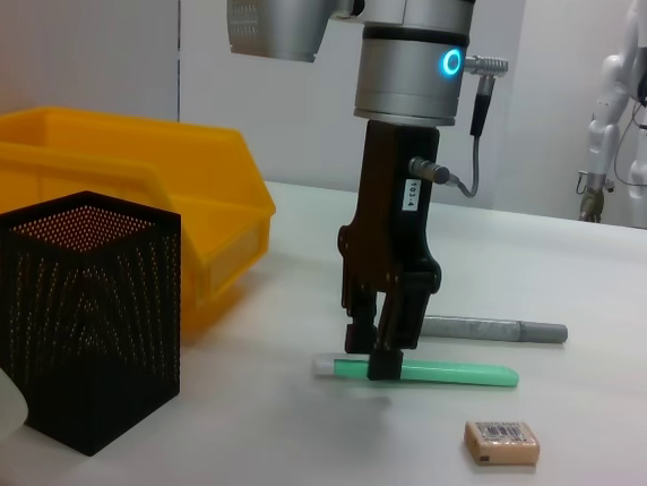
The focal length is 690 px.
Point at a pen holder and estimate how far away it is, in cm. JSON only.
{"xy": [83, 334], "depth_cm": 32.4}
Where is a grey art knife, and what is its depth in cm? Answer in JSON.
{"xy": [493, 332], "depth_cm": 48.4}
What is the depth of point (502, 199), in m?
2.600
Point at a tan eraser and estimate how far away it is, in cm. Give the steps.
Position in the image: (502, 441)
Opposite edges: (465, 444), (538, 444)
Size in the image = 538 - 465 = 73 px
Actual size ~ 3.6 cm
Depth = focal length * actual size / size in the image = 690 * 3.6 / 73 = 34.0 cm
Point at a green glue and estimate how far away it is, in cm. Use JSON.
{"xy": [443, 373], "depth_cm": 42.3}
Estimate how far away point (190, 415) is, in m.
0.384
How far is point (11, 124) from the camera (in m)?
0.553
